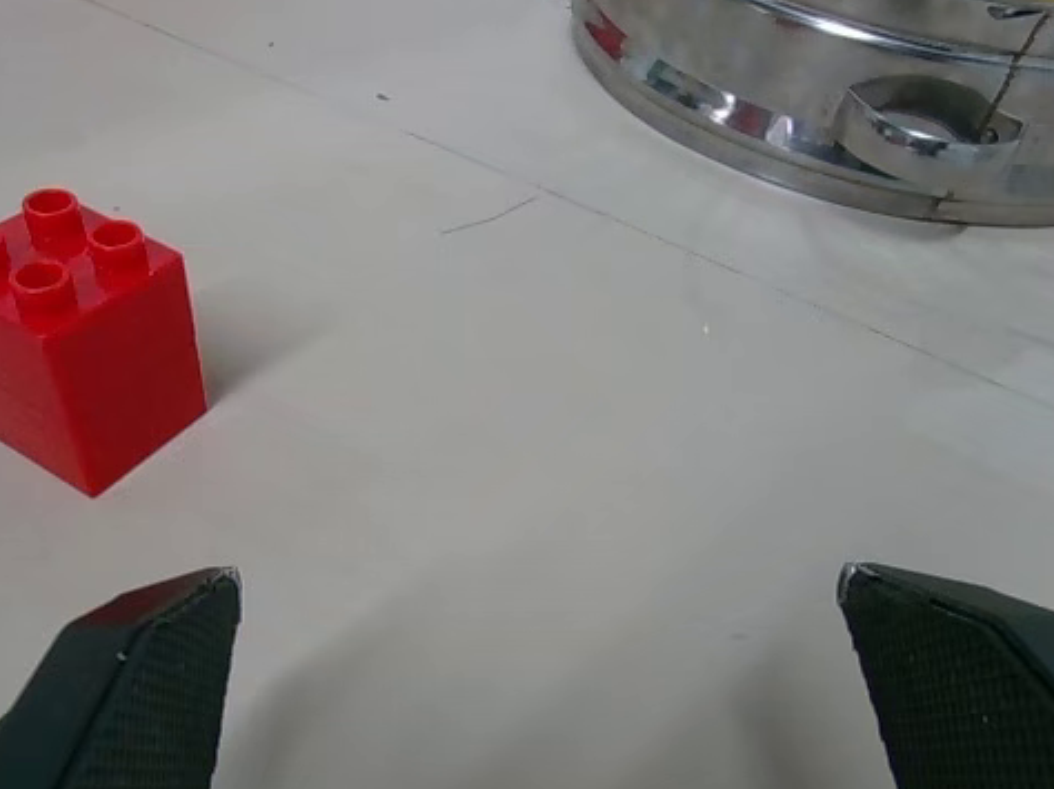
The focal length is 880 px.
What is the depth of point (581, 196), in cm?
25.7
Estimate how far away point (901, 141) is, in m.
0.26
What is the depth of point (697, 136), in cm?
28.5
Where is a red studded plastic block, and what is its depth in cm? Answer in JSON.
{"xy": [61, 310], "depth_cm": 13.8}
